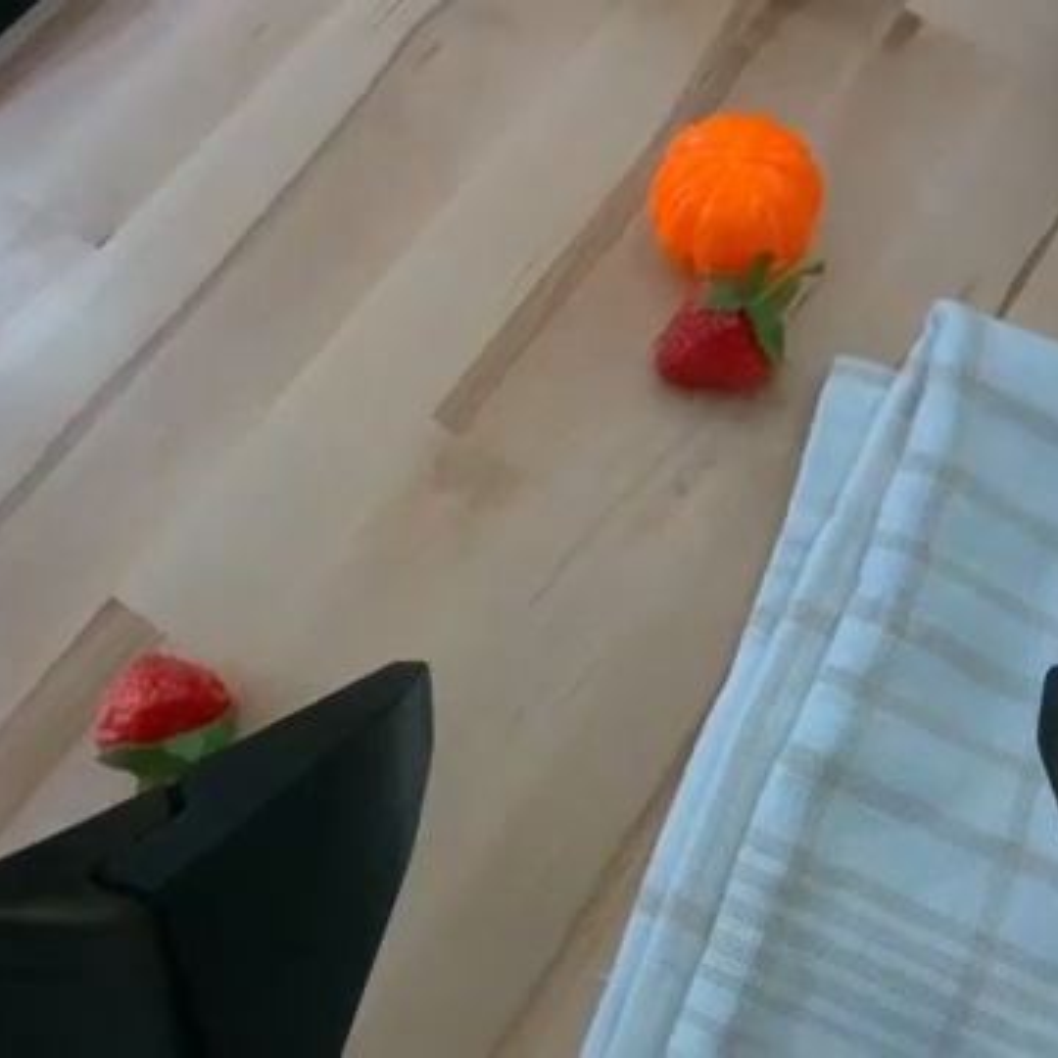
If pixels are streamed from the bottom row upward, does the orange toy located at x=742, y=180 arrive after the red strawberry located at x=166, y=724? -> yes
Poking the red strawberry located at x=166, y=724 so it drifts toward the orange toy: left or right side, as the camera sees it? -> left
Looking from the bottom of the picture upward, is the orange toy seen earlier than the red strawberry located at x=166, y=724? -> no
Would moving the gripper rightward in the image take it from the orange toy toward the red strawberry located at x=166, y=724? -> no
